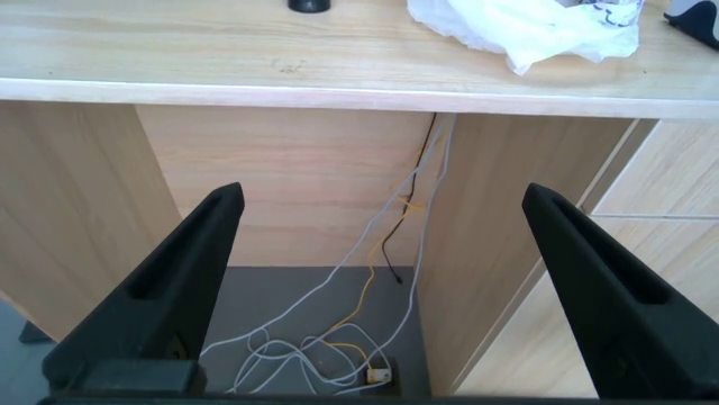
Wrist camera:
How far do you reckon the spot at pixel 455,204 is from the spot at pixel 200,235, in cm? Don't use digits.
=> Eighty-six centimetres.
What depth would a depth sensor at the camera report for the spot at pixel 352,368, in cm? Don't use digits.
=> One hundred fourteen centimetres.
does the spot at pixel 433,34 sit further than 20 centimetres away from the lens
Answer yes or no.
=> Yes.
